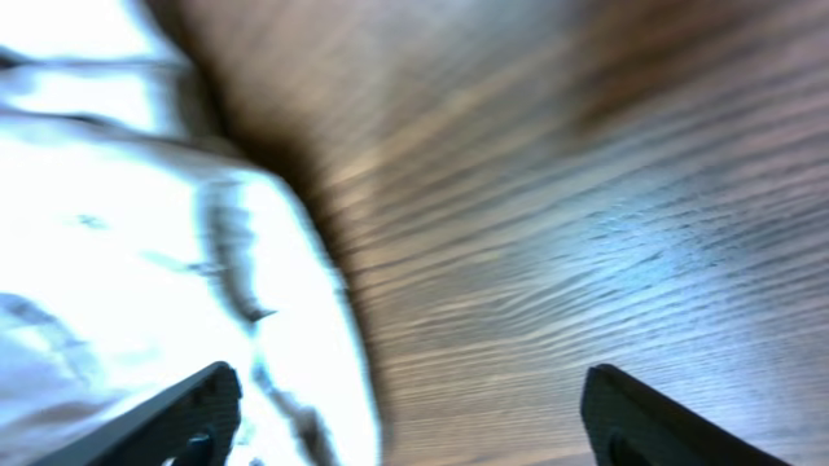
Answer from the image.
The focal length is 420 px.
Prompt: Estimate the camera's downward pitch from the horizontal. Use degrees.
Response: around 53°

